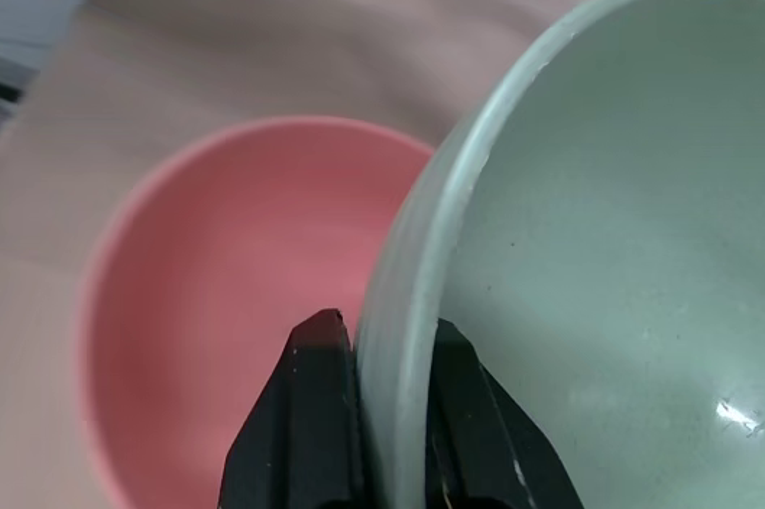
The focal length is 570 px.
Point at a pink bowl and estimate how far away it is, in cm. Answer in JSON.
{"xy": [210, 302], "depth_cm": 18.4}
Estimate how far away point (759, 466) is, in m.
0.13
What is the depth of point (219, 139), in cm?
16.4
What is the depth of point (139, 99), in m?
0.23
